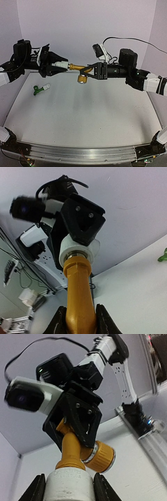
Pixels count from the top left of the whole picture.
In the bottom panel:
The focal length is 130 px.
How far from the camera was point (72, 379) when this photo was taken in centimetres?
27.6

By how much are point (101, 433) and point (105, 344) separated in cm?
48.3

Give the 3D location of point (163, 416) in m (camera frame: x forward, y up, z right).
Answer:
(0.628, 0.003, 0.421)

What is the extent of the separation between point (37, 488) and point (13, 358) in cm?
71.1

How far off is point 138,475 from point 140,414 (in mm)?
296

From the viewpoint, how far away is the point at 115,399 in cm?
80.6

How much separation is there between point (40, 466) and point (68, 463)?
2.285 feet

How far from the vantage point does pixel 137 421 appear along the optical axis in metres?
0.65

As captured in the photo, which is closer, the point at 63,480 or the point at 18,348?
the point at 63,480

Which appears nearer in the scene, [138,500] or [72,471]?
[72,471]

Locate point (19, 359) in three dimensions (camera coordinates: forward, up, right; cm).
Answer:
(60.0, 30.2, -33.1)

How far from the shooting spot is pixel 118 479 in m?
0.48

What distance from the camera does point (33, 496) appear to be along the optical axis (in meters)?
0.06

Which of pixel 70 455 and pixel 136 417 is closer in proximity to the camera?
pixel 70 455

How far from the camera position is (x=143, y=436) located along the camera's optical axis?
1.928ft

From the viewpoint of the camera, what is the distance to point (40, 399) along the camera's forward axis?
0.19 meters

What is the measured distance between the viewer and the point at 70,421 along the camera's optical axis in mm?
164
